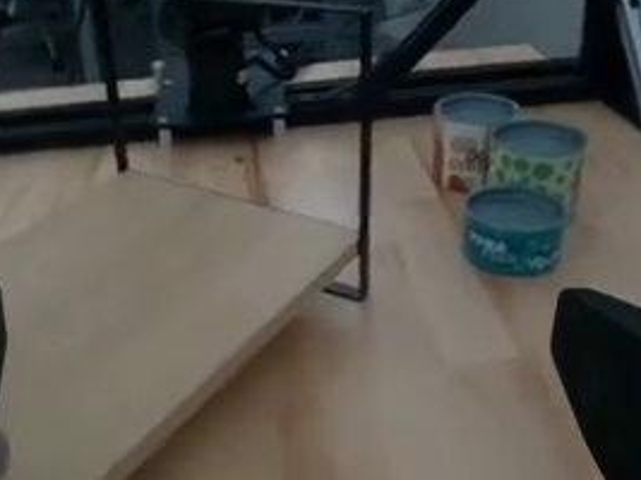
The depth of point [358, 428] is 40.8 centimeters.
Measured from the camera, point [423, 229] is 58.0 centimeters away.
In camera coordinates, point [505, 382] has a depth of 43.6 centimeters.
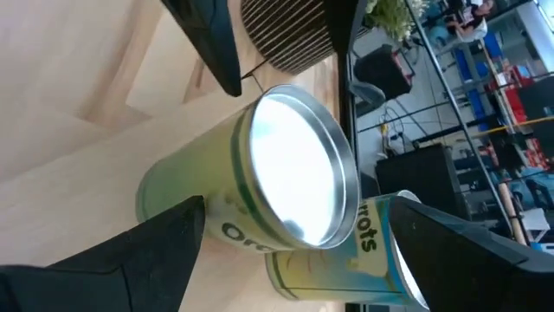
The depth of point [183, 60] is 26.3 centimeters.
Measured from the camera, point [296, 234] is 10.0 centimeters away.
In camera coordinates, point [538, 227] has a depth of 186.6 centimeters.
